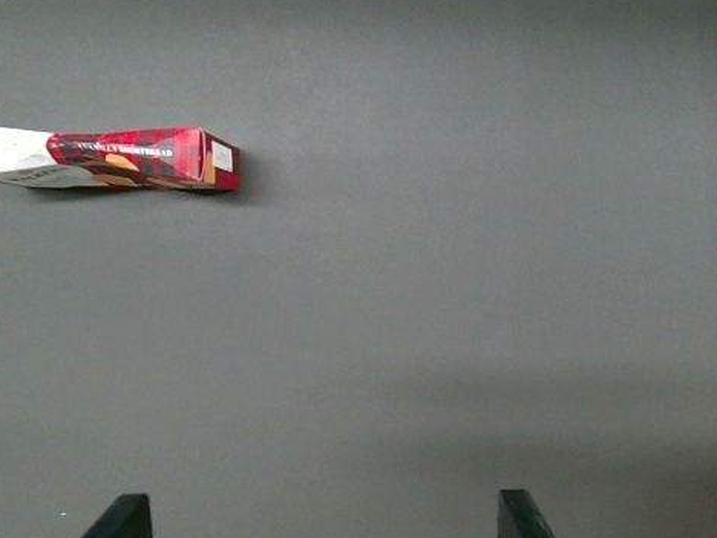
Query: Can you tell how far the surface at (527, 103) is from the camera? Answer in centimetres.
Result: I'd estimate 54.7 centimetres.
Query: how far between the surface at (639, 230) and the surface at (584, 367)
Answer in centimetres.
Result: I get 13.6 centimetres.
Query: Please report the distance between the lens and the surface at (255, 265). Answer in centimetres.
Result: Somewhere near 57.2 centimetres.
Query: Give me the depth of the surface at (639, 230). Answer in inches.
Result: The surface at (639, 230) sits about 21.5 inches away.
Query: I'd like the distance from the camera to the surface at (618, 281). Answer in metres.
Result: Roughly 0.551 metres from the viewpoint.
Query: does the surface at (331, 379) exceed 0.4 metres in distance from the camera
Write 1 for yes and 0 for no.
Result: 1
